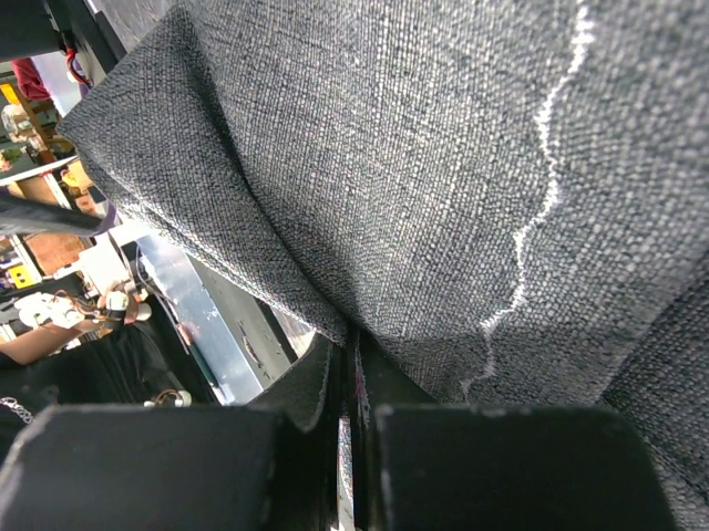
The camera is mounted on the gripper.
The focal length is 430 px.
Prompt: What is the depth value of the spot at (x=145, y=268)? Answer in a sentence.
Response: The spot at (x=145, y=268) is at a depth of 0.776 m.

Prompt: is the camera less than 0.08 m away from the spot at (x=139, y=167)
True or false?
Response: false

Prompt: camera to the spot at (x=178, y=355) distance pls
Answer in a sentence.
Response: From where the picture was taken, the spot at (x=178, y=355) is about 0.999 m away.

Prompt: How far is the spot at (x=499, y=96) from me, looking through this camera? Answer in a sentence.
Response: In this image, the depth of the spot at (x=499, y=96) is roughly 0.065 m.

Prompt: What depth would a depth sensor at the camera report for the spot at (x=390, y=154)? Answer in a sentence.
Response: The spot at (x=390, y=154) has a depth from the camera of 0.086 m.

Prompt: Is the spot at (x=44, y=160) nearer to the camera than the spot at (x=534, y=159), or the other way round? Answer in a sentence.
Response: Between the spot at (x=534, y=159) and the spot at (x=44, y=160), the one that comes first in depth is the spot at (x=534, y=159).

